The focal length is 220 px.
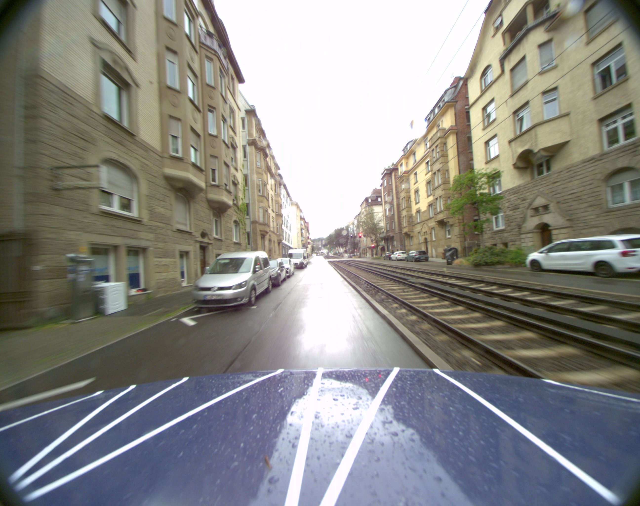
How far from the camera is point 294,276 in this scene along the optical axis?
18074 millimetres

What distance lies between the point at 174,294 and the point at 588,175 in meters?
23.7

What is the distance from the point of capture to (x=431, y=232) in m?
32.5

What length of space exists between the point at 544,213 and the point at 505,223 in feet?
14.7

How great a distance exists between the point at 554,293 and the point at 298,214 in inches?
2759

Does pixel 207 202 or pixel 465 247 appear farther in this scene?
pixel 465 247

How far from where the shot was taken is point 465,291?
833 cm

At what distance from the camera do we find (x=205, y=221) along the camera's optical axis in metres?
13.6

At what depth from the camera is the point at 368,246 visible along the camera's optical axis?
7304cm

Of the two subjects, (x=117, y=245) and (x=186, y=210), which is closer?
(x=117, y=245)

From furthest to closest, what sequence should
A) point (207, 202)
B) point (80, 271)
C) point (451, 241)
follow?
point (451, 241) → point (207, 202) → point (80, 271)

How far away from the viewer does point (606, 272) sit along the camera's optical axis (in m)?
8.93

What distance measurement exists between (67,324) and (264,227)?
836 inches

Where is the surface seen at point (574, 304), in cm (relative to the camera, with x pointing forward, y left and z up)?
(595, -670, -129)

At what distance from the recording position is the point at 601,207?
41.9 feet

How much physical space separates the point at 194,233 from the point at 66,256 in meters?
6.43

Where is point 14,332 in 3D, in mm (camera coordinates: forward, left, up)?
(5326, 7262, -1829)

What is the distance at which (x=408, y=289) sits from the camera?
959 centimetres

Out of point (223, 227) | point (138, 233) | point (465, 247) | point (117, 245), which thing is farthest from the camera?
point (465, 247)

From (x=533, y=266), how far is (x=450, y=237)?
16788 millimetres

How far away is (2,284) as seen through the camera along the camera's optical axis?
541 cm

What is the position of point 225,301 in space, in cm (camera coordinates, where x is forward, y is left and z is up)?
(629, 268, -128)

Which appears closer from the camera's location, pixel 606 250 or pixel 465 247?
pixel 606 250
